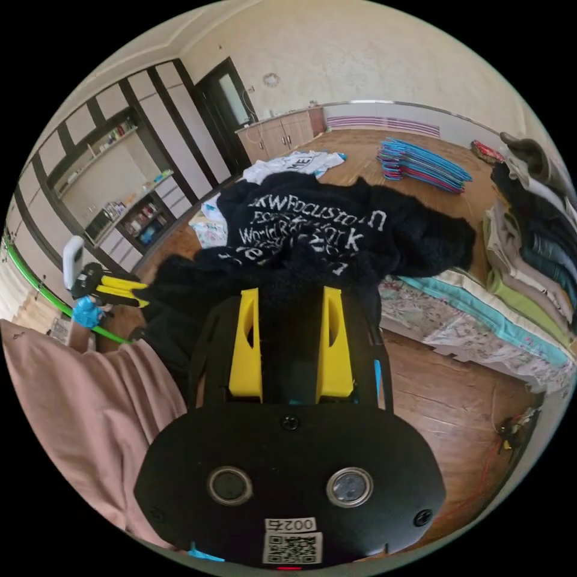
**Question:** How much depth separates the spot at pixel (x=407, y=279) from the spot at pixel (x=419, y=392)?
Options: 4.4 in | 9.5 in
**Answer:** 9.5 in

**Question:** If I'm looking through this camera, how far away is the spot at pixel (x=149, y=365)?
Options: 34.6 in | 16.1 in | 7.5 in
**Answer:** 7.5 in

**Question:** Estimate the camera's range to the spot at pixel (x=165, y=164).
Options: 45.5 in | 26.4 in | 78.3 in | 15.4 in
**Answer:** 78.3 in

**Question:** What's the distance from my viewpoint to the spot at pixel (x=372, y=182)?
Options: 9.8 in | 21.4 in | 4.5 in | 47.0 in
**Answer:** 21.4 in

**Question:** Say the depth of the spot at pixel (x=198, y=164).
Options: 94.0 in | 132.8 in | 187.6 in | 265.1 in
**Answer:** 94.0 in

